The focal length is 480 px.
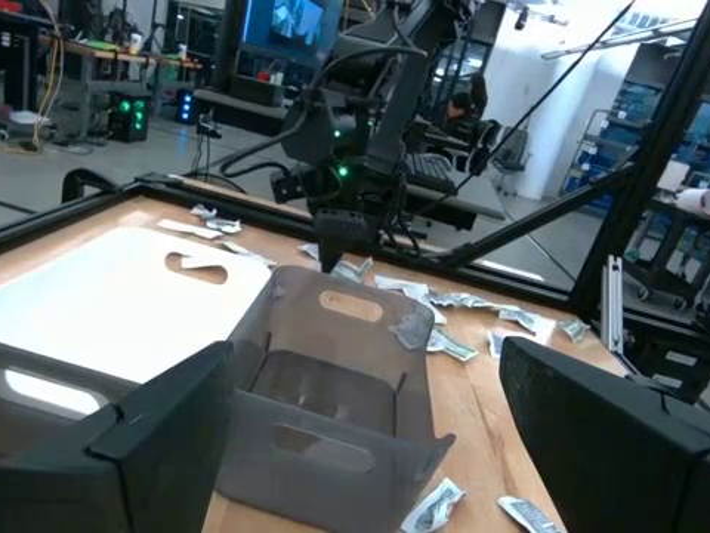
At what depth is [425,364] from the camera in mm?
383

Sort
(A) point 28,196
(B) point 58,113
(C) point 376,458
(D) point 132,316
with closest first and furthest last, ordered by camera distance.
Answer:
(C) point 376,458 → (D) point 132,316 → (A) point 28,196 → (B) point 58,113

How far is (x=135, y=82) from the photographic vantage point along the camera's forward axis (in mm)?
4036

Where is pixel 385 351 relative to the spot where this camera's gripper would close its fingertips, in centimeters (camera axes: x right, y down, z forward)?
(2.4, 5.5, 31.7)

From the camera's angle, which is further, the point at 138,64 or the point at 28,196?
the point at 138,64

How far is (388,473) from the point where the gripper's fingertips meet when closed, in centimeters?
15.9

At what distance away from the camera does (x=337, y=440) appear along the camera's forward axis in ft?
0.764

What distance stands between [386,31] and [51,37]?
4.020 meters

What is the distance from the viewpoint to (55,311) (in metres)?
0.285

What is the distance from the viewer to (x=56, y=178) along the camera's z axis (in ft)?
9.496

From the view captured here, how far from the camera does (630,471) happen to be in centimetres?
6.9

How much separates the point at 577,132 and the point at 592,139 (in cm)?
13.4

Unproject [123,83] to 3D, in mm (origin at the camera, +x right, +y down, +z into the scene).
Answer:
(-1955, -1542, 3899)

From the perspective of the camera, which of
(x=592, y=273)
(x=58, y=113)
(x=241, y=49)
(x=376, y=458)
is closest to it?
(x=376, y=458)

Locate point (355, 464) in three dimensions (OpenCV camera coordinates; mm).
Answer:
(0, 104, 250)

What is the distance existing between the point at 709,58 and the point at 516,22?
12.934ft

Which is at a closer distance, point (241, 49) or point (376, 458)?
point (376, 458)

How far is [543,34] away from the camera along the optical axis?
13.441 feet

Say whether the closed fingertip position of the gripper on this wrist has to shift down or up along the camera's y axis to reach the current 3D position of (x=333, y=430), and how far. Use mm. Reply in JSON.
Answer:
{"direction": "down", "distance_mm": 59}

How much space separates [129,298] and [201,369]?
0.275 meters

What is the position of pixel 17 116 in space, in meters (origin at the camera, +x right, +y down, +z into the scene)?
(-2.450, -1.090, 3.281)

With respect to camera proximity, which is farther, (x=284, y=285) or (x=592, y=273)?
(x=592, y=273)

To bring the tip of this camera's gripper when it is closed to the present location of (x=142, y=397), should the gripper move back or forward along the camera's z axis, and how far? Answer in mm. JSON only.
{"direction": "back", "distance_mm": 36}

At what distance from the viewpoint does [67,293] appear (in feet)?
1.014

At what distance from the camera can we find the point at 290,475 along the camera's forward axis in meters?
0.255

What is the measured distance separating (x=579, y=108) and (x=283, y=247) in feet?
13.739

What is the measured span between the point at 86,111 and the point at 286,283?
404.1 centimetres
